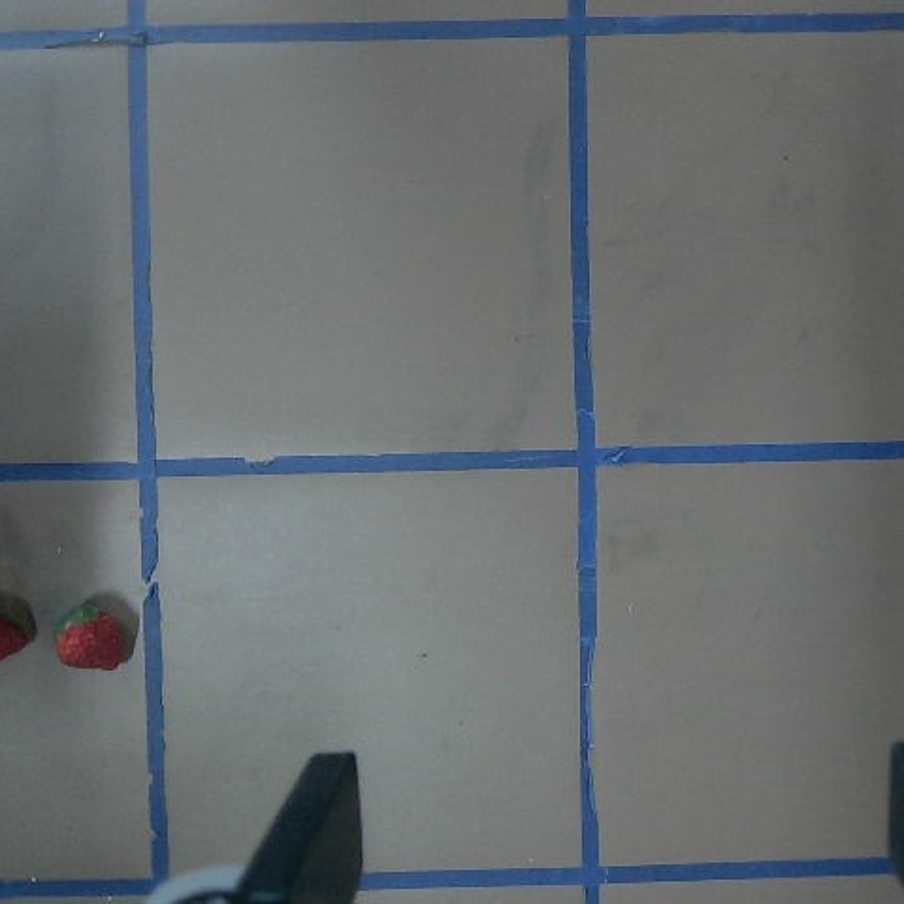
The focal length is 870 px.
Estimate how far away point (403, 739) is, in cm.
49.5
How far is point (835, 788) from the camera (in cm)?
50.1
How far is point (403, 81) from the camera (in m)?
0.482
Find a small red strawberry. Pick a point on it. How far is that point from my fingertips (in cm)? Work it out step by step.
Where the fingertips would meet: pixel (618, 769), depth ≈ 16.0 cm
Small red strawberry: pixel (87, 631), depth ≈ 46.5 cm
Ahead = object depth - fingertip depth = 46.5 - 16.0 = 30.5 cm
Right of the fingertips ≈ -26.0 cm
Down from the fingertips ≈ 3.6 cm
Total distance = √(ahead² + right² + down²) = √(30.5² + (-26.0)² + 3.6²) = 40.2 cm
